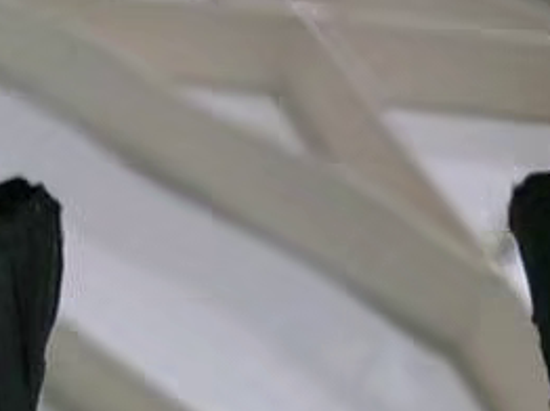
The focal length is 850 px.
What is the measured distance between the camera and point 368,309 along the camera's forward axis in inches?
6.81

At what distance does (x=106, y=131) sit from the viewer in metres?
0.185

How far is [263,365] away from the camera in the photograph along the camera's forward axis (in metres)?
0.161

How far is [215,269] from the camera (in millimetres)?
173

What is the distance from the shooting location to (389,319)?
0.172 m

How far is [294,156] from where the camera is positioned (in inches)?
7.17

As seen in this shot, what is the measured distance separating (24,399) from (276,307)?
0.295 feet

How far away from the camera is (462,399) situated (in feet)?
0.541

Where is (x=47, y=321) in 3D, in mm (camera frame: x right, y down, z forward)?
(-26, 13, 94)

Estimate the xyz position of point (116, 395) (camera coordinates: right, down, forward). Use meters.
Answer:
(-0.027, 0.032, 0.144)

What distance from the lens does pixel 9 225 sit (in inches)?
3.42

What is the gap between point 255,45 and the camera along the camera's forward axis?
20.4 centimetres

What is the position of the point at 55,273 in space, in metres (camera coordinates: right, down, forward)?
(-0.026, 0.008, 0.099)
